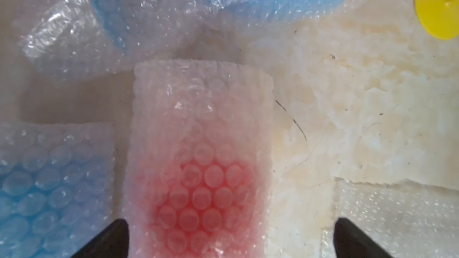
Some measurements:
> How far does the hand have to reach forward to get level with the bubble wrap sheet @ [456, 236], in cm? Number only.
8.6
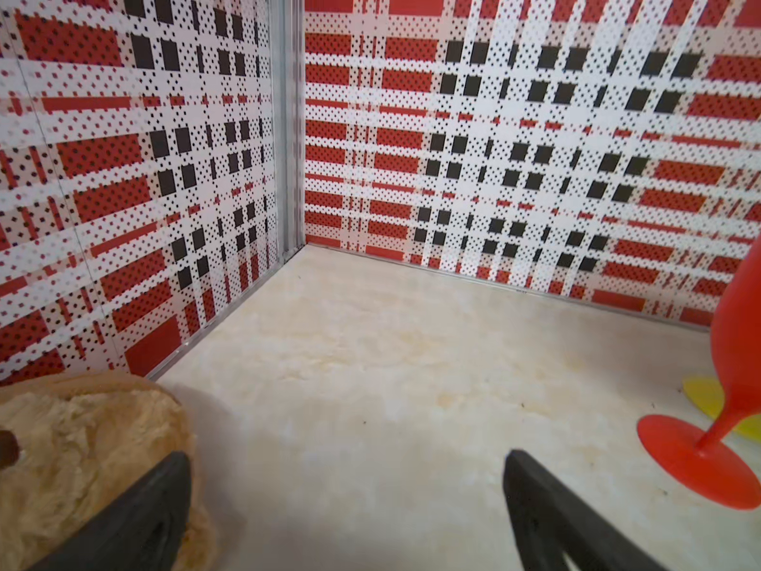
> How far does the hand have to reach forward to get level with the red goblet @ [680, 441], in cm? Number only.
12.3
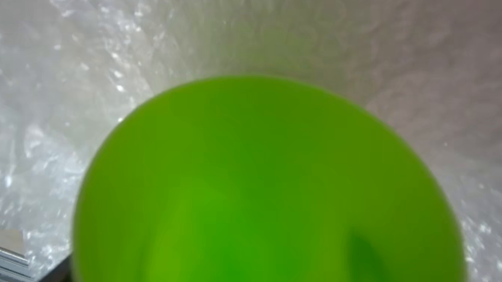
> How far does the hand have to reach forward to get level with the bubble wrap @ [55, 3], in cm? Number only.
4.1
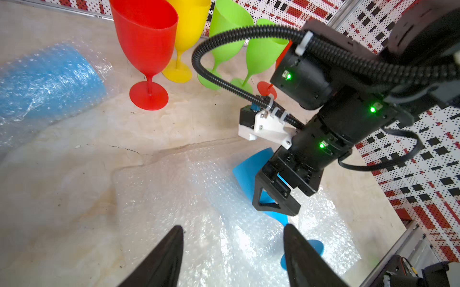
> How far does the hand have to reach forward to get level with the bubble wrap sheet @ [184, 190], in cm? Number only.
15.8
